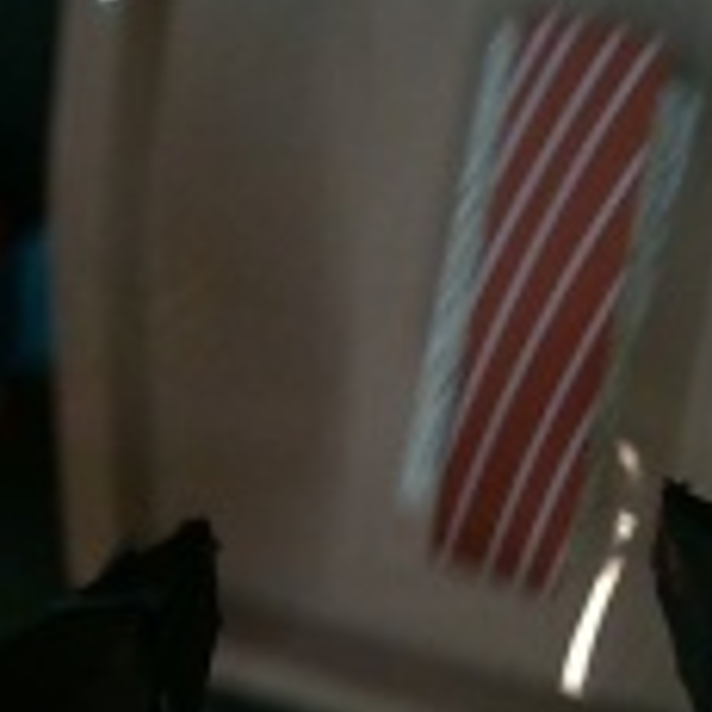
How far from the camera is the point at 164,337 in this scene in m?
0.223

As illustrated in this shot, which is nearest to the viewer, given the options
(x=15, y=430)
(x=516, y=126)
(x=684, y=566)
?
(x=684, y=566)

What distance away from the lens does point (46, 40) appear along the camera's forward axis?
218 mm

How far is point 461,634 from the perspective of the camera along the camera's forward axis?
225mm

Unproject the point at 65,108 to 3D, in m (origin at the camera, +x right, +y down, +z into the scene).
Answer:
(-0.061, -0.039, 0.209)

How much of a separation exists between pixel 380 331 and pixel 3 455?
0.096 meters

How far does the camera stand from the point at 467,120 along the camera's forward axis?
20.2 cm

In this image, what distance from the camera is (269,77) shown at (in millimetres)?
209

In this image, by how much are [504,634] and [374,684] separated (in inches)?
1.25

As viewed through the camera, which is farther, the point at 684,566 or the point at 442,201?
the point at 442,201

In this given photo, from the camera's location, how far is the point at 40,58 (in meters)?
0.220

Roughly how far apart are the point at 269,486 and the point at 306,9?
0.263ft

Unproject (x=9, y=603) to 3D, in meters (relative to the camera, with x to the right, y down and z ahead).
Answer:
(-0.087, 0.047, 0.245)

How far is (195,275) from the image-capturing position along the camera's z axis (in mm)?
221

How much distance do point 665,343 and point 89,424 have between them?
12.4cm

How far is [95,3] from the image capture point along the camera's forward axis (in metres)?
0.205

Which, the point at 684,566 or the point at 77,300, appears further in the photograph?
the point at 77,300

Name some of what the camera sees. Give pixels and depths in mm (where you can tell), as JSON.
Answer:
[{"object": "salmon sushi", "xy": [566, 275]}, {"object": "pale pink plate", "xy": [275, 27], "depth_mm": 207}]
